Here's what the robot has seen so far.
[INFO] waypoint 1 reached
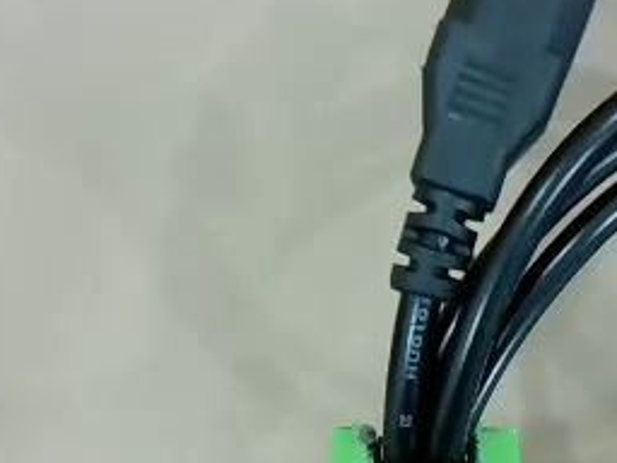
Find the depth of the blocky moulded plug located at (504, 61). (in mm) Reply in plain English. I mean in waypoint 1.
It's about 128 millimetres away.
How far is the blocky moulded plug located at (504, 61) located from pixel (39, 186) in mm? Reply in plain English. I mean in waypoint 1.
Roughly 128 millimetres.
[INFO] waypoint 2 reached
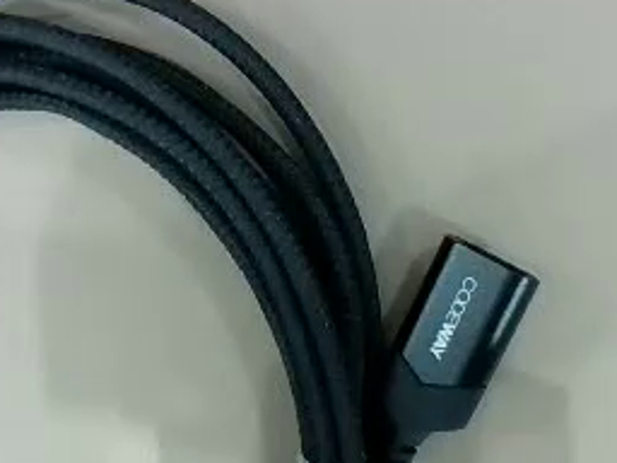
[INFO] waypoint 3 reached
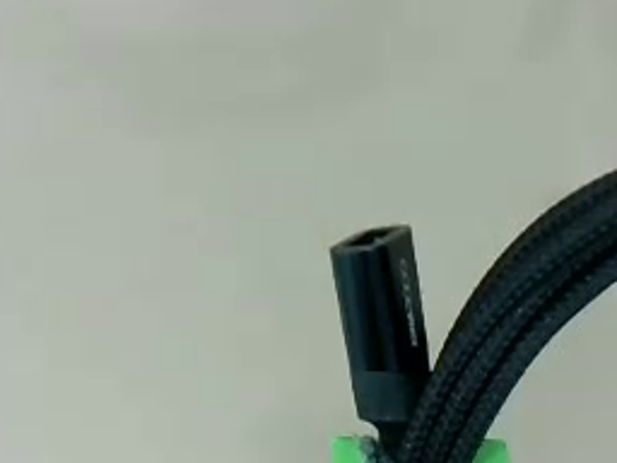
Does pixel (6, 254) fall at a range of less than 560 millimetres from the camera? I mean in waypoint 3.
Yes.
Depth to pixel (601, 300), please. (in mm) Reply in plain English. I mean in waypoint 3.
Roughly 293 millimetres.
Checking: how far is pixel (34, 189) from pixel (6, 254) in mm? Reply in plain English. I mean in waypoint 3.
I get 27 millimetres.
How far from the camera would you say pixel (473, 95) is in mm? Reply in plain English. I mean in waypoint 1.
129 millimetres from the camera.
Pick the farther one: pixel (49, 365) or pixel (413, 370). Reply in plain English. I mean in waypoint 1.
pixel (49, 365)
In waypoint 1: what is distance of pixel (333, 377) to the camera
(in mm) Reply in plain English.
I'd estimate 218 millimetres.
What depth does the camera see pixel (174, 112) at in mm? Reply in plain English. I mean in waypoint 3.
I'd say 282 millimetres.
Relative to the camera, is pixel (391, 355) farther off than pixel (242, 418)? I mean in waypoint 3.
No.
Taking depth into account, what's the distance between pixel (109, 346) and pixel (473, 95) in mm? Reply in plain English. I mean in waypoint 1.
Approximately 129 millimetres.
